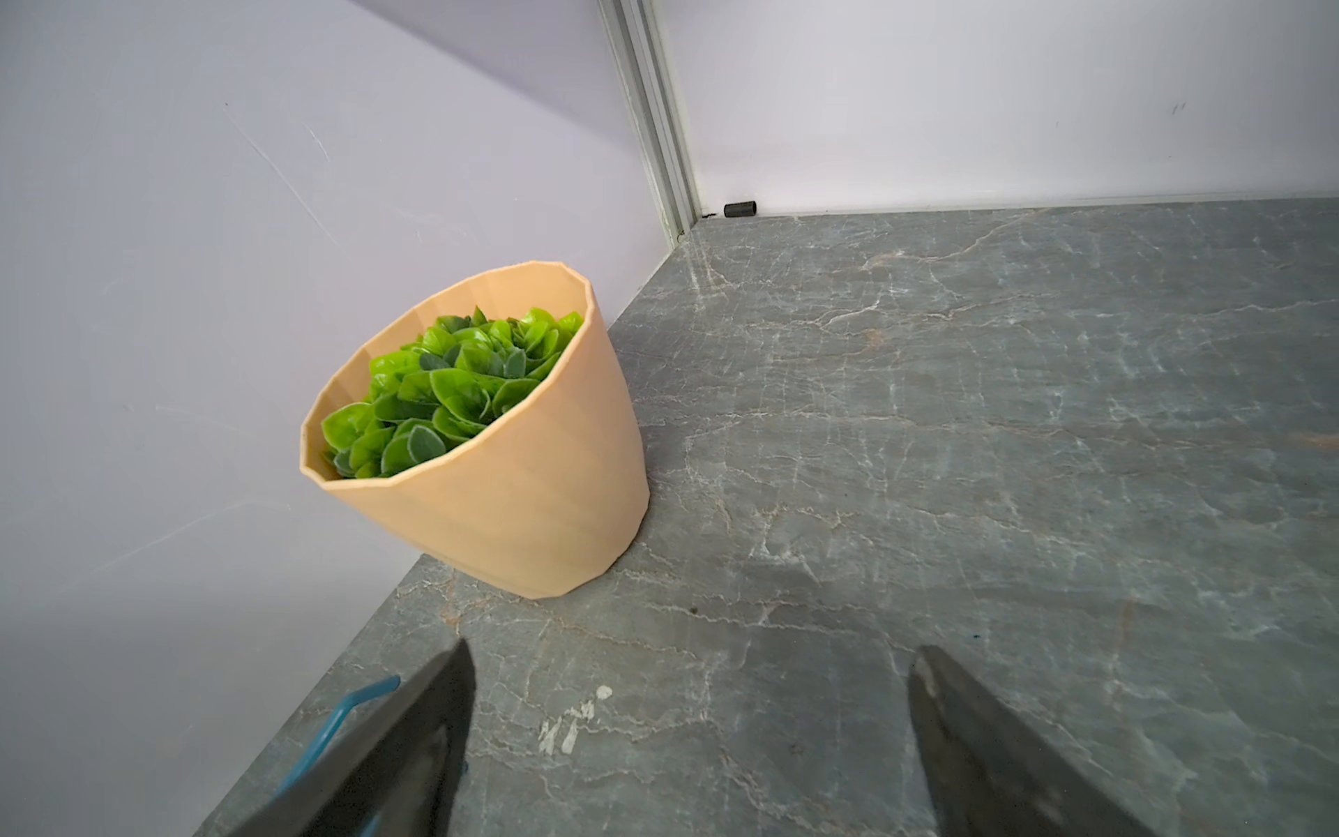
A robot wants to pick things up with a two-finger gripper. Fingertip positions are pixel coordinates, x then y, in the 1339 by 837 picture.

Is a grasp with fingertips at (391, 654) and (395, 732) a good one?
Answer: No

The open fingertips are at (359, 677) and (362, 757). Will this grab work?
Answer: Yes

